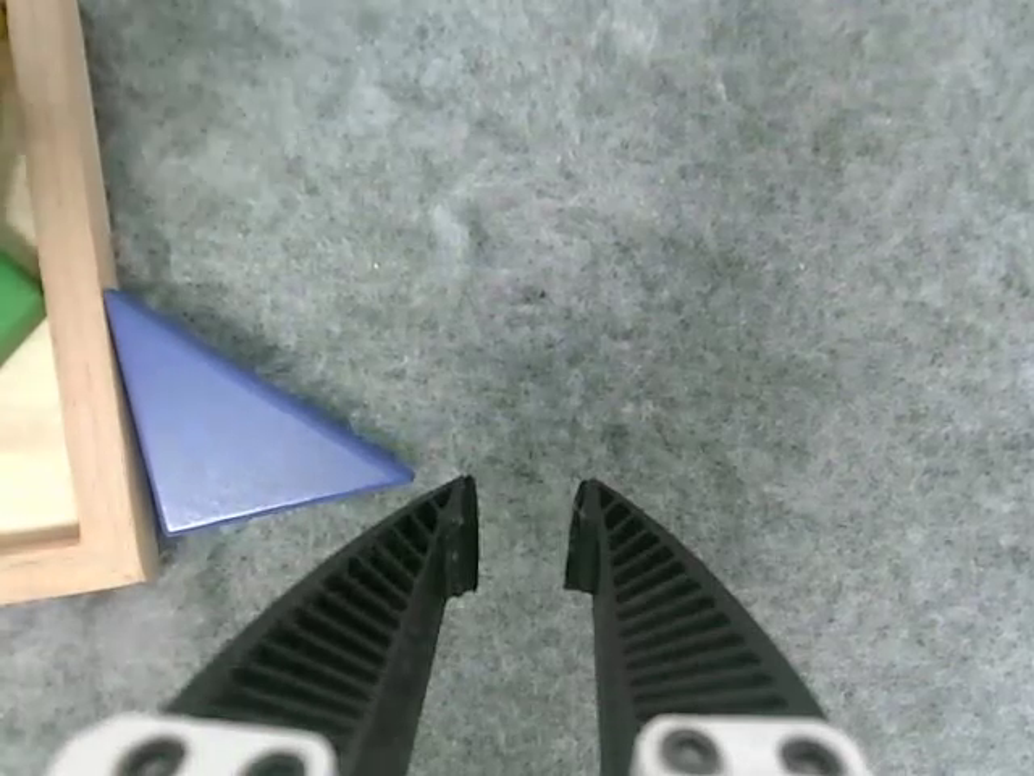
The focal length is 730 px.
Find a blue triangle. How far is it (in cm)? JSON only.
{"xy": [231, 448], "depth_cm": 14.0}
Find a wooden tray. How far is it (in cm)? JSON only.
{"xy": [76, 534], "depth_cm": 14.3}
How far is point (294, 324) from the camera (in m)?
0.151
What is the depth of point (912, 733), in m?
0.162
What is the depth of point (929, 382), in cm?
16.2
